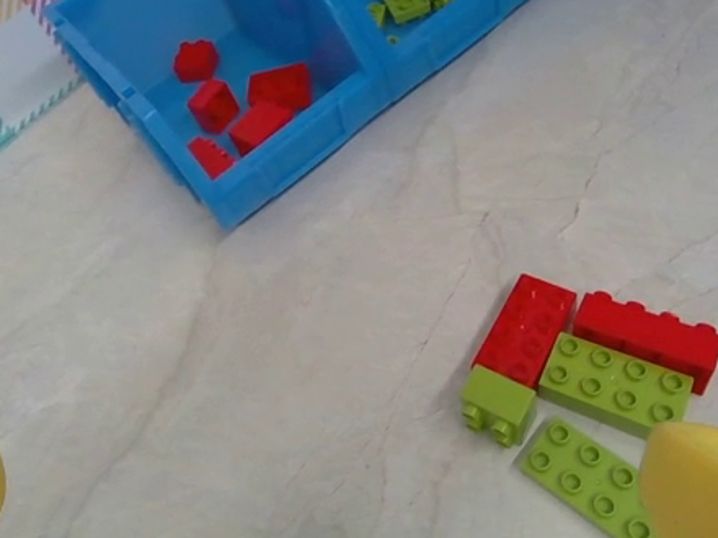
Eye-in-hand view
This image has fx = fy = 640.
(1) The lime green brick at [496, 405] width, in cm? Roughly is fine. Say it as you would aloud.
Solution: three centimetres
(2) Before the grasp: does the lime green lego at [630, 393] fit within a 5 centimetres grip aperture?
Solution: yes
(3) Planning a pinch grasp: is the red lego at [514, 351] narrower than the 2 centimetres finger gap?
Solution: no
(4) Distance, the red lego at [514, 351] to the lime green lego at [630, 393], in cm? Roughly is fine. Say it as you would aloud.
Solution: six centimetres
